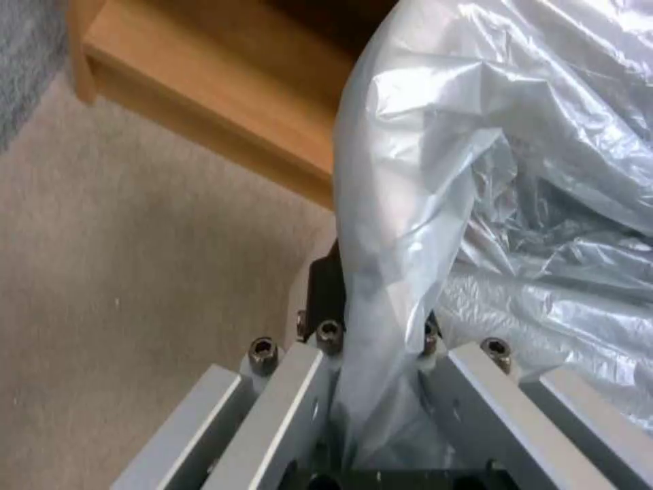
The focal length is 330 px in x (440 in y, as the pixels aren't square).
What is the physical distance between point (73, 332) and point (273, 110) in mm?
283

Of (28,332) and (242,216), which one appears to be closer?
(28,332)

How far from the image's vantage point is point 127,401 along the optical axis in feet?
1.029

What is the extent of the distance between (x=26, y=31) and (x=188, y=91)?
0.664 feet

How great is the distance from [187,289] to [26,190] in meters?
0.172

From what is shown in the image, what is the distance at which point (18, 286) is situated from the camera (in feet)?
1.001

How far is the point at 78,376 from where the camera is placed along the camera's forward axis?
30.3 cm

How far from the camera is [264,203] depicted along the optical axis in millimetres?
451

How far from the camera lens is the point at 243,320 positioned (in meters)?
0.387

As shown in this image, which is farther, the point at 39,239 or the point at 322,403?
the point at 39,239

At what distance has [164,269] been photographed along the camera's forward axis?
1.203ft

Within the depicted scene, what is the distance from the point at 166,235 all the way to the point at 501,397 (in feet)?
1.244

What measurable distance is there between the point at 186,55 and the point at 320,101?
0.584 feet

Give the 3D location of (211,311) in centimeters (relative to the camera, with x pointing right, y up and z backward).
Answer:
(-13.1, -5.6, -37.5)

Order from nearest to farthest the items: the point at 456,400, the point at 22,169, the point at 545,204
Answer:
the point at 456,400 → the point at 545,204 → the point at 22,169

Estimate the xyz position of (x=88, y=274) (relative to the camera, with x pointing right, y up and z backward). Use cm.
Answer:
(-24.2, -2.2, -33.3)

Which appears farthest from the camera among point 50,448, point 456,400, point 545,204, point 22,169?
point 22,169

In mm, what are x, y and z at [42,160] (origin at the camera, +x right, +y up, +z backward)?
(-302, 68, -347)

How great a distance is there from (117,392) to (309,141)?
0.985ft

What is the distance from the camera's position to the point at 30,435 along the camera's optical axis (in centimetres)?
27.7

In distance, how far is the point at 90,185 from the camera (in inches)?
14.16

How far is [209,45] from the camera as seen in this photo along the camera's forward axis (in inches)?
16.38

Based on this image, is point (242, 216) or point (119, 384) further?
point (242, 216)
